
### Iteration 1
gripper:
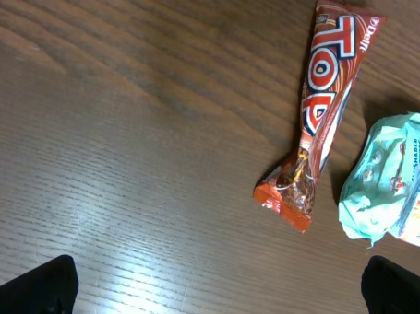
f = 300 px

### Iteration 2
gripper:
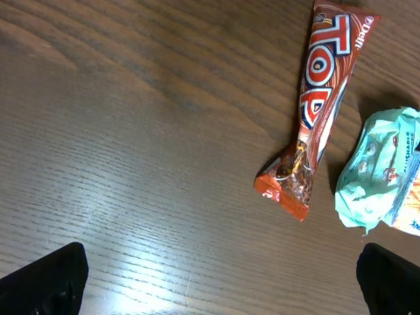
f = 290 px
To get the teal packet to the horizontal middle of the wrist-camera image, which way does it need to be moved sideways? left
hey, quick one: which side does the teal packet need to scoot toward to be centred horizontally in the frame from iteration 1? left
